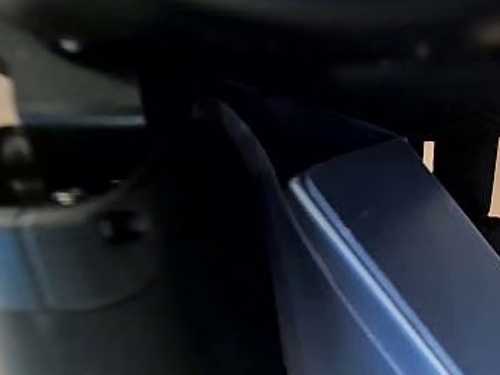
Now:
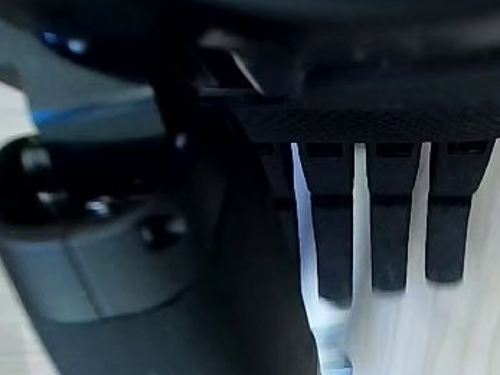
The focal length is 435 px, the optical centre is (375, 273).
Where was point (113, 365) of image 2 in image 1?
on the gripper
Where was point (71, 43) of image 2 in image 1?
on the gripper
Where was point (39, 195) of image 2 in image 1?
on the gripper
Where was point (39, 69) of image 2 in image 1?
on the gripper
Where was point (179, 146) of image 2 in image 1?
on the gripper
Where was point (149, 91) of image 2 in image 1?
on the gripper
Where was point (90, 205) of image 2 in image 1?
on the gripper
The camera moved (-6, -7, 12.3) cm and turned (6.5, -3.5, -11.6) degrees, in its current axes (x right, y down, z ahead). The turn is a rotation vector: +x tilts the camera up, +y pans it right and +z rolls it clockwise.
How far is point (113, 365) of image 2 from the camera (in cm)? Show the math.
Same point in image 1: it moves with the camera, so can't triangulate
Depth ~ 4.9 cm
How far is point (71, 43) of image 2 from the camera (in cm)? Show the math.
Same point in image 1: it moves with the camera, so can't triangulate
Depth ~ 4.2 cm
